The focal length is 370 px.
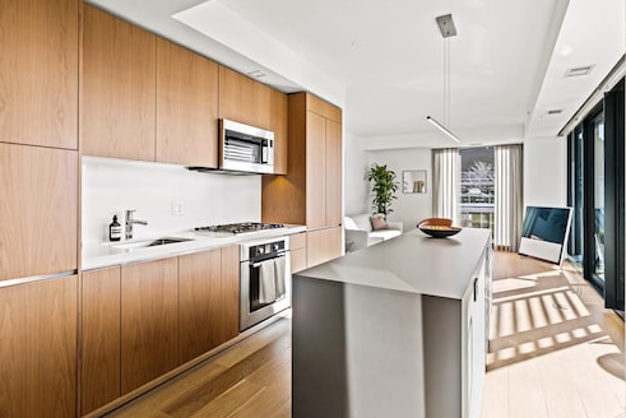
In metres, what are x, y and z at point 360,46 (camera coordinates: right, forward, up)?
(0.42, 3.37, 1.50)

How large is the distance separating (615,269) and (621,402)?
6.53 feet

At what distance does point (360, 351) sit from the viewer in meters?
1.39

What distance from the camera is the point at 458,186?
328 inches

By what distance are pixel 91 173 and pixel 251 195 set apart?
178 centimetres

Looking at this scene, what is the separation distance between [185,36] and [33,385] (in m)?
2.20

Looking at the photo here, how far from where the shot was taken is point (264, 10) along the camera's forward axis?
2679 mm

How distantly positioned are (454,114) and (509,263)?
2.62m

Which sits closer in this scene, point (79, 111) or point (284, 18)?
point (79, 111)

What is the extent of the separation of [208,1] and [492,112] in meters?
5.43

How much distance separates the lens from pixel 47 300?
5.45 feet

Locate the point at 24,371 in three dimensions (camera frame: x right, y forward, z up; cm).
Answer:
(-127, 158, -71)

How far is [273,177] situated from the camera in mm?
4027

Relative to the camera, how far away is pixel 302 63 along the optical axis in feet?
12.0

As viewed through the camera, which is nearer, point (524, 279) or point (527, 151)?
point (524, 279)

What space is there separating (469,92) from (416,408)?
15.3 feet

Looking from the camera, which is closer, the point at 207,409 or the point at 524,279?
the point at 207,409

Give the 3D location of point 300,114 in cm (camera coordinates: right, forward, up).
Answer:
(-14, 387, 101)

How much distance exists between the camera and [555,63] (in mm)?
3146

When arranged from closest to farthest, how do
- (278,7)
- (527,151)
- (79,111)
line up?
(79,111) < (278,7) < (527,151)

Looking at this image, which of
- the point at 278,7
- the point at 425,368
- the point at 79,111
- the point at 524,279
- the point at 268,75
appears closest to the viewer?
the point at 425,368

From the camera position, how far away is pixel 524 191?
24.1ft

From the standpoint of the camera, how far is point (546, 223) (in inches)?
217
